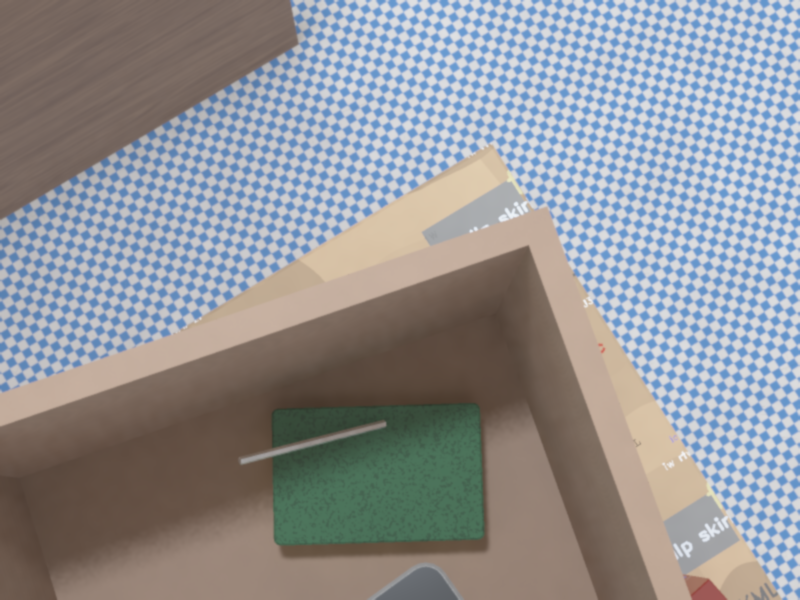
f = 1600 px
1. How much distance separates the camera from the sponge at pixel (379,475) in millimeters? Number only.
841
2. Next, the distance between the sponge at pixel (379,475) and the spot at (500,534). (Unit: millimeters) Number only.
77
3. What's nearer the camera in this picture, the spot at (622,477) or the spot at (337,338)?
spot at (622,477)
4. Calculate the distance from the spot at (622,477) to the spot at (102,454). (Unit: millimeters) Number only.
333
